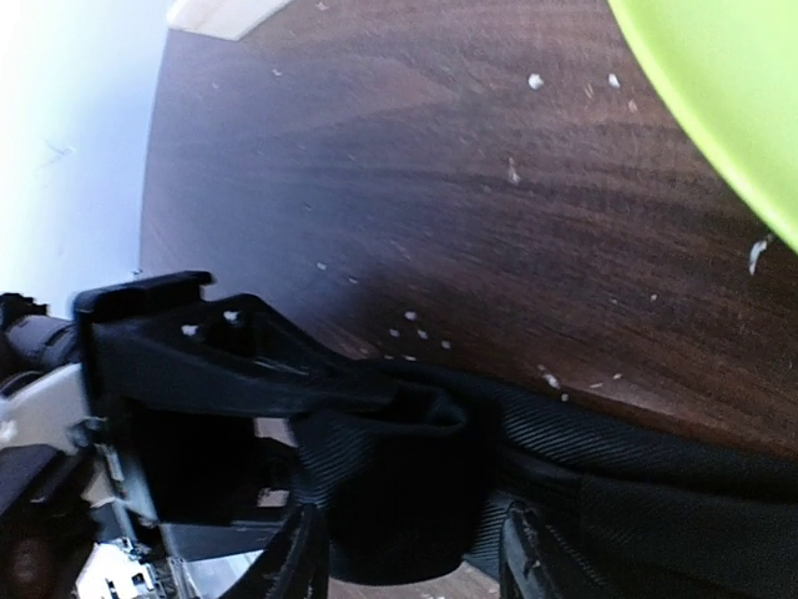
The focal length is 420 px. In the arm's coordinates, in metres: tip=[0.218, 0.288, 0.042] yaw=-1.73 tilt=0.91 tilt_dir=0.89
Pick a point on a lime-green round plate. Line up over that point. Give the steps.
Lime-green round plate: at (718, 59)
Going straight down, the gripper lands at: (436, 511)
Error right in the picture ≈ 0.065 m
Error up in the picture ≈ 0.098 m
Picture right, in the arm's axes = (cos(yaw), sin(yaw)) = (cos(-1.73), sin(-1.73)) = (-0.159, -0.987)
Picture up, in the arm's axes = (-sin(yaw), cos(yaw)) = (0.987, -0.159)
Move = error right * picture right + error up * picture up = 0.065 * (-0.159, -0.987) + 0.098 * (0.987, -0.159) = (0.086, -0.080) m
Target = tip + move = (0.218, 0.288) + (0.086, -0.080) = (0.304, 0.208) m
Length of the move = sqrt(0.086^2 + (-0.080)^2) = 0.117 m
Lined up before the move (within 0.02 m)? 0.117 >= 0.02, so no
